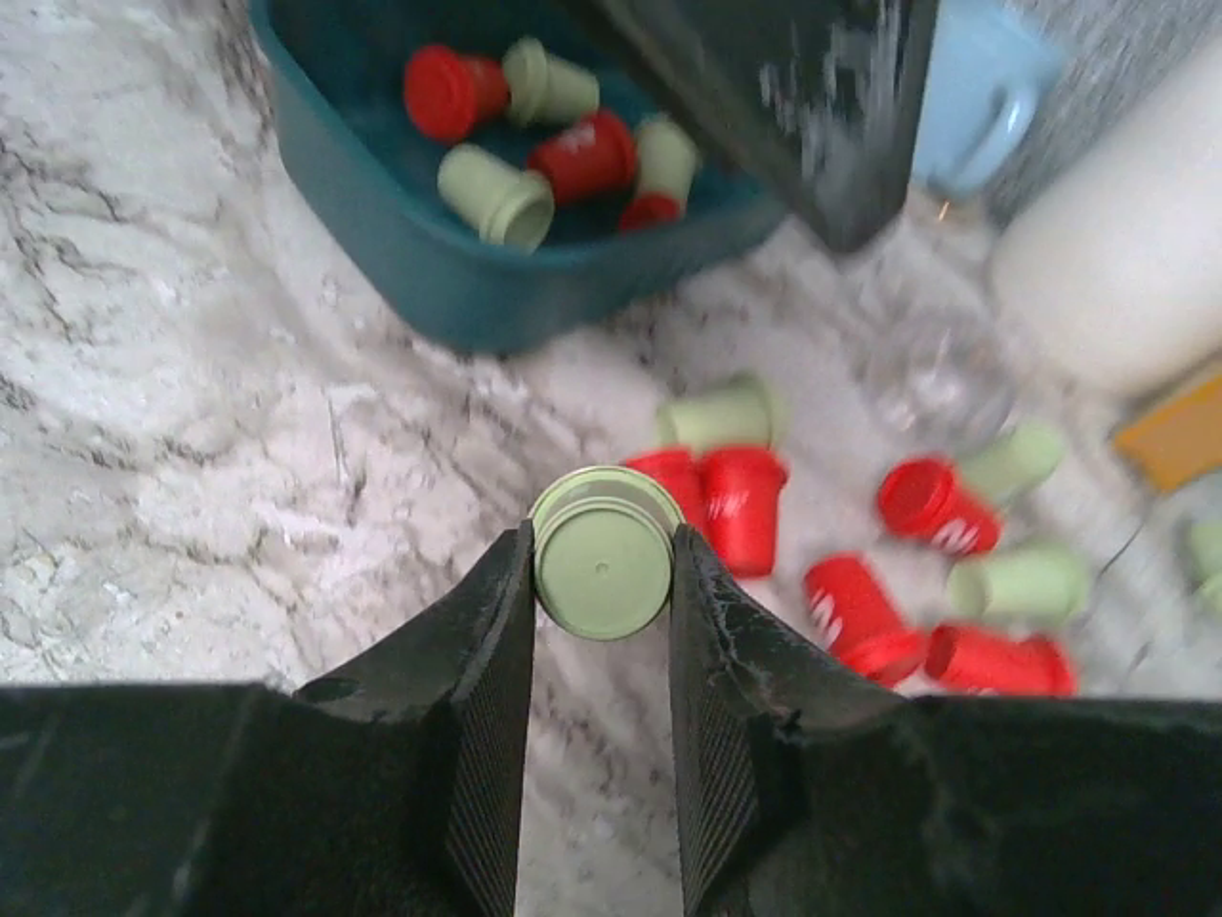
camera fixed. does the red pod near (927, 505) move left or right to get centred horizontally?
Left.
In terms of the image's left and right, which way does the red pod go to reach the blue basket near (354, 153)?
Left.
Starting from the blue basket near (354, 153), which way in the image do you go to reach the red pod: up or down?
Down.
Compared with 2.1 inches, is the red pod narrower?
Yes.
